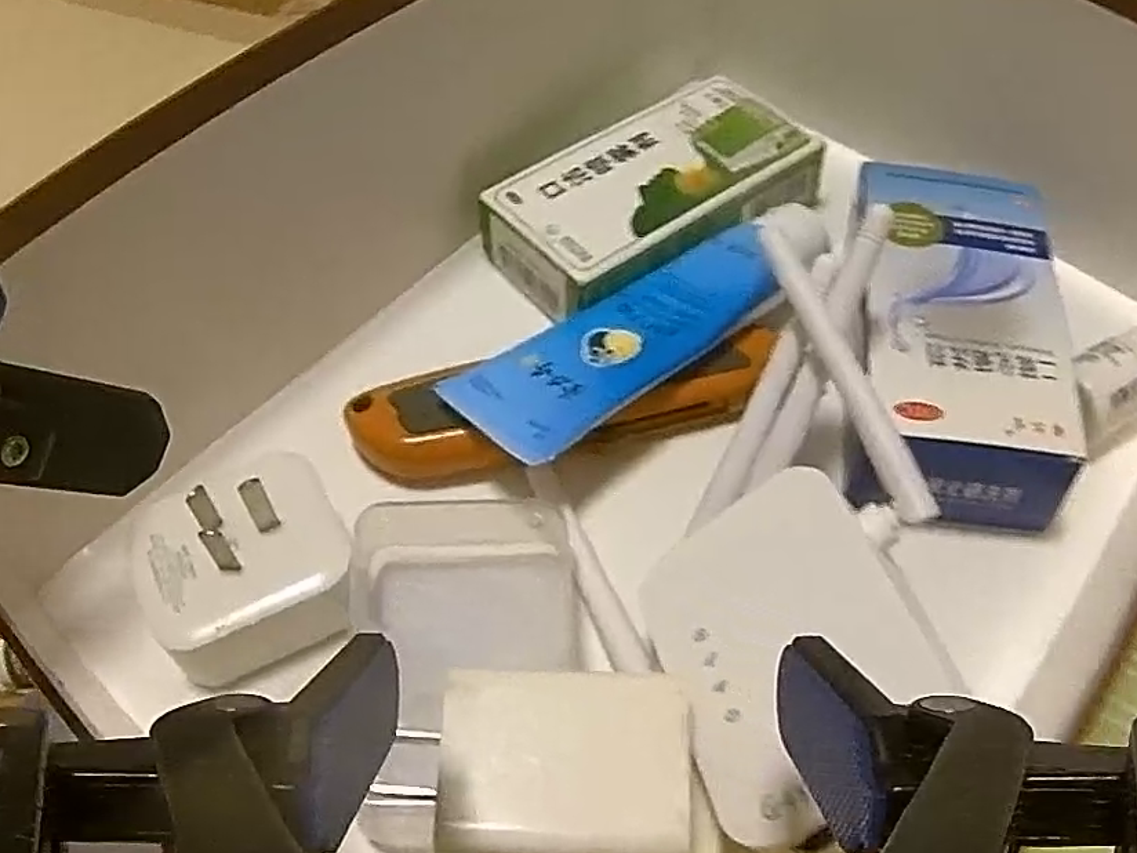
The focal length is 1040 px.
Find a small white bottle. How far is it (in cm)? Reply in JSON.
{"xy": [1130, 360], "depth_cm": 29.8}
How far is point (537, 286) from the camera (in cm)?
34.0
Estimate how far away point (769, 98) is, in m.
0.416
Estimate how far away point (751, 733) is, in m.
0.207
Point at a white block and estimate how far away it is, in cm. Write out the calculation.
Pixel: (565, 781)
Edges: (439, 769), (692, 778)
Size in the image = sqrt((692 - 439)^2 + (778 - 769)^2) = 253 px
Actual size ≈ 5.0 cm
Distance = focal length * actual size / size in the image = 1040 * 5.0 / 253 = 20.6 cm
